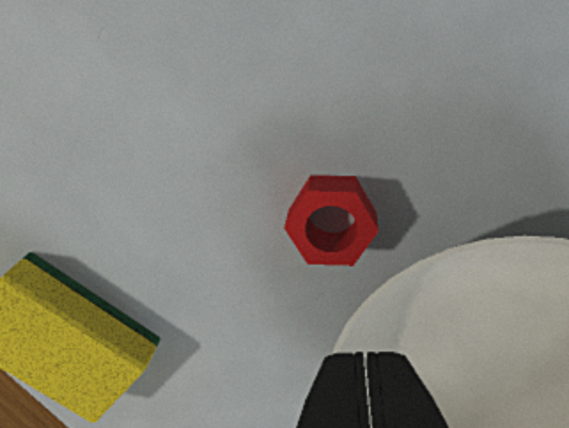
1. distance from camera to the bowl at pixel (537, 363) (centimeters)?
28.2
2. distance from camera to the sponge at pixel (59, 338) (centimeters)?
28.1
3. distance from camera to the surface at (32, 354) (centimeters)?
28.8
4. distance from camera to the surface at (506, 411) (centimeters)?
29.8
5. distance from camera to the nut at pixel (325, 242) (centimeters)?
25.6
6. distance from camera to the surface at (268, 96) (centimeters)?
23.9
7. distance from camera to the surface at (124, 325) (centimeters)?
29.5
